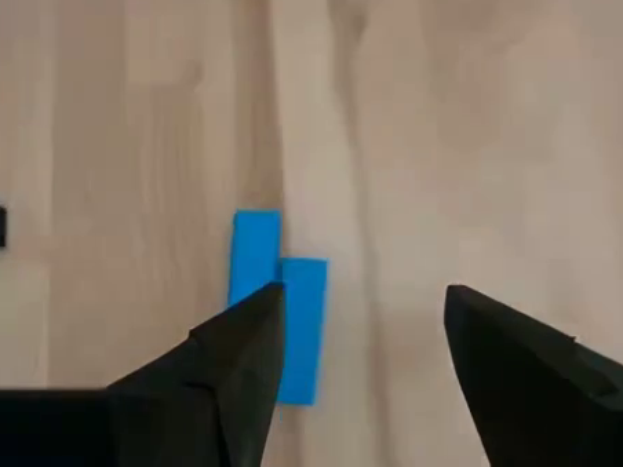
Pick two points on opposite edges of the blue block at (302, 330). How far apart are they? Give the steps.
Real span ≈ 7.5 cm
Endpoints: (301, 404), (304, 259)
Span in the image = √((304 − 301)² + (404 − 259)²) = 145 px
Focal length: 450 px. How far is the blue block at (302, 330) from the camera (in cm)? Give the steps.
Depth = focal length × real span / span in the image = 450 × 7.5 / 145 = 23.3 cm
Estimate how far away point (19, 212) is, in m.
0.27
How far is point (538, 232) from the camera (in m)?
0.26
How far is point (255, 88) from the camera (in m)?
0.28
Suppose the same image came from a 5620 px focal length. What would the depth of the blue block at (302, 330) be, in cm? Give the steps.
Depth = focal length × real span / span in the image = 5620 × 7.5 / 145 = 290.7 cm
